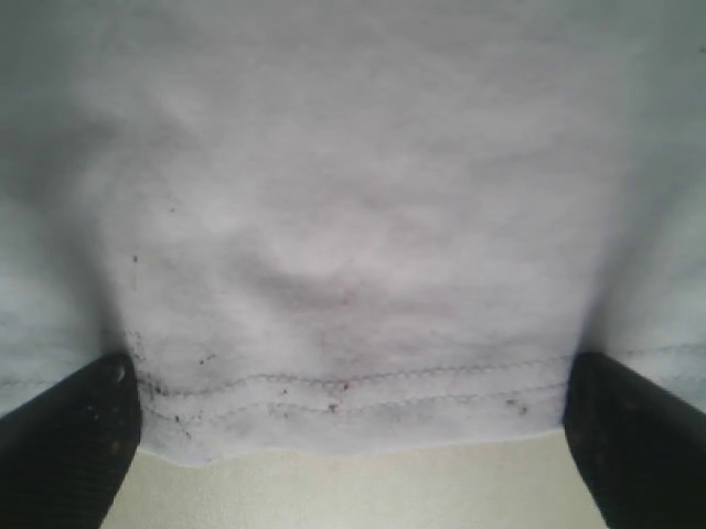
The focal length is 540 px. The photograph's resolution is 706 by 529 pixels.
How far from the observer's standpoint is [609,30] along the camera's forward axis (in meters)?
0.097

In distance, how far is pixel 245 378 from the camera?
123mm

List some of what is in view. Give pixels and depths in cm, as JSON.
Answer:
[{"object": "hem", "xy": [353, 397], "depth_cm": 12.3}]

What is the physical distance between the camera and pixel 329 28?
97 mm

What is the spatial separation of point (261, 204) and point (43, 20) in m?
0.050

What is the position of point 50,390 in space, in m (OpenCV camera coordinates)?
(-0.054, 0.026, 0.098)

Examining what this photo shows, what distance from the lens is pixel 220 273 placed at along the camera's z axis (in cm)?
11.4

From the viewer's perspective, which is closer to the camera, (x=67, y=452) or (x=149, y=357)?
(x=67, y=452)

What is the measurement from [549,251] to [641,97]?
0.033 meters

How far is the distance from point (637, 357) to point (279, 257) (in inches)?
3.17

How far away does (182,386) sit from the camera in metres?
0.123

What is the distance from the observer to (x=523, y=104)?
0.101 m

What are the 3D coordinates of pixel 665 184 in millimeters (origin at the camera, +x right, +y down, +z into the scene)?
(61, -11, 106)

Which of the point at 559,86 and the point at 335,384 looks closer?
the point at 559,86

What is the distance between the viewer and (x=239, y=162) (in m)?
0.106

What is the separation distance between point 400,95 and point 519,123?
0.023 m

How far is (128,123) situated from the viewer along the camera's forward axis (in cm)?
10.4
